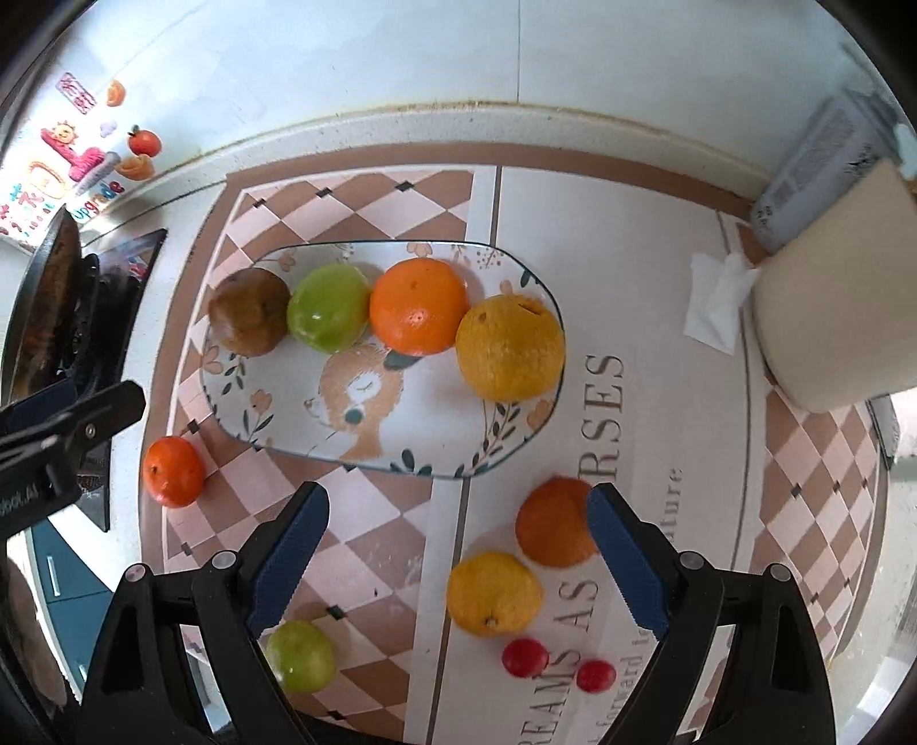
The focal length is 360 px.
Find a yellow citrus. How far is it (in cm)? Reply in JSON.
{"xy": [509, 346], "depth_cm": 17.5}
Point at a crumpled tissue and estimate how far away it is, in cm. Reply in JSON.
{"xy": [717, 304], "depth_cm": 21.6}
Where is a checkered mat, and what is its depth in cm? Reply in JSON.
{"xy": [573, 189], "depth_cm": 26.5}
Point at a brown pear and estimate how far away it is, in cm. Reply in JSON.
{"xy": [250, 312], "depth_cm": 20.3}
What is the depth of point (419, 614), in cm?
21.4
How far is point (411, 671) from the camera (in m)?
0.204
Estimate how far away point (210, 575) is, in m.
0.062
